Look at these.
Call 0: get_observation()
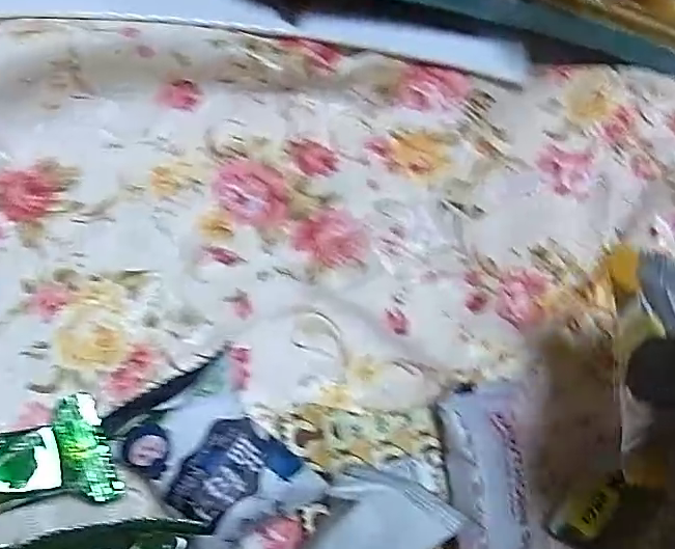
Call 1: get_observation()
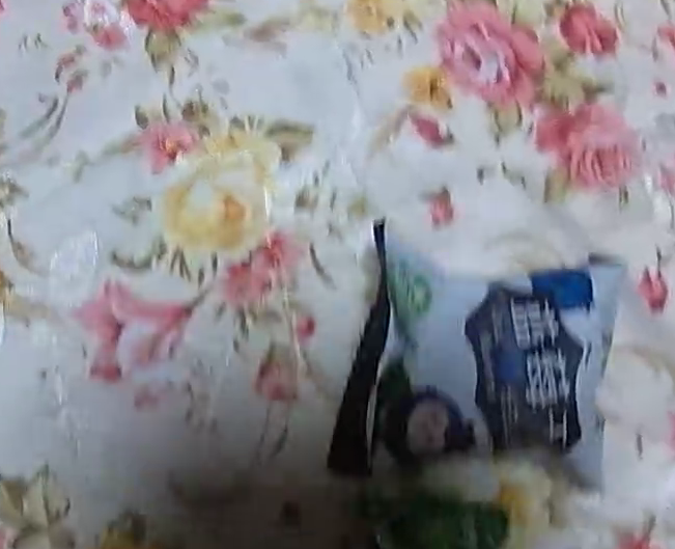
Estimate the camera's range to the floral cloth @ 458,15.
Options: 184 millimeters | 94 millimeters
184 millimeters
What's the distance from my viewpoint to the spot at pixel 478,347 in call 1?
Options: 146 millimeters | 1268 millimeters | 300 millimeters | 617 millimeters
146 millimeters
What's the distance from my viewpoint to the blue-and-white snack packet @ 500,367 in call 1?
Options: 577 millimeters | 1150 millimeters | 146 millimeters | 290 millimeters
146 millimeters
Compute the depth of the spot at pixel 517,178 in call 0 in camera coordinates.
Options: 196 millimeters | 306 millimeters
306 millimeters
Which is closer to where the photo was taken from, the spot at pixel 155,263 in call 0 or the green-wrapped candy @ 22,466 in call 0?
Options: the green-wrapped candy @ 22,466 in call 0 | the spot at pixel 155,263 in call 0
the green-wrapped candy @ 22,466 in call 0
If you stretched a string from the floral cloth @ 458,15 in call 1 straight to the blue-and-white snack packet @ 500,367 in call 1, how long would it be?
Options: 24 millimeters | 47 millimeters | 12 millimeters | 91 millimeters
91 millimeters
